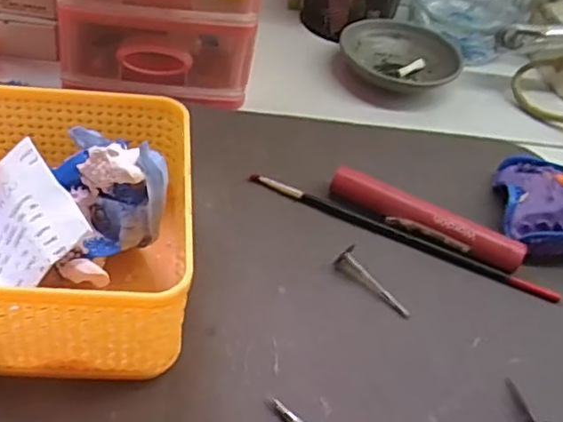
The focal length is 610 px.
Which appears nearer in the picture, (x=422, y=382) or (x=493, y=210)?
(x=422, y=382)

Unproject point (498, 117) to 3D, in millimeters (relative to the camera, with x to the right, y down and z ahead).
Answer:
(167, -75, 513)

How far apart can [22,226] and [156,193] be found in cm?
6.6

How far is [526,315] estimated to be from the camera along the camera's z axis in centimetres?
33.9

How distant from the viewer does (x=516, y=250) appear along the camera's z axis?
0.352m

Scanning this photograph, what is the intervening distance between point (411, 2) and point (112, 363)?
1.317 feet

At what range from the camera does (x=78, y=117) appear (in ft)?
1.018

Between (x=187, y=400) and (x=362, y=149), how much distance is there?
0.221m

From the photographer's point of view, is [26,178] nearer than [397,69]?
Yes

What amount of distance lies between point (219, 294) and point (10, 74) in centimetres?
23.7

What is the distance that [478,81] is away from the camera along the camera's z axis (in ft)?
1.691

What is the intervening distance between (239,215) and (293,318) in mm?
70

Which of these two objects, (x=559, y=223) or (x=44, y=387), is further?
(x=559, y=223)

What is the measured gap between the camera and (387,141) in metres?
0.434

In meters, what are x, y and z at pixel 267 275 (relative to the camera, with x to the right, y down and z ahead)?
(-0.009, 0.034, 0.324)

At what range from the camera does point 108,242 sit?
0.276 meters

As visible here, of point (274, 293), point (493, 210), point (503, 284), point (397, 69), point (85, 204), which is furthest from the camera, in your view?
point (397, 69)

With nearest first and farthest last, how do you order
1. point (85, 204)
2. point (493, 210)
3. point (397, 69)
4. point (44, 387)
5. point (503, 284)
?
point (44, 387) < point (85, 204) < point (503, 284) < point (493, 210) < point (397, 69)

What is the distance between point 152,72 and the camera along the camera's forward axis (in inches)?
15.70

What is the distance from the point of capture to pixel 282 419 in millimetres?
269

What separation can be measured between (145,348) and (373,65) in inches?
12.86

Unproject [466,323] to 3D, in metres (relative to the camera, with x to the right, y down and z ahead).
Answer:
(0.090, 0.056, 0.330)

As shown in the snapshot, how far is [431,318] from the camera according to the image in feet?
1.070
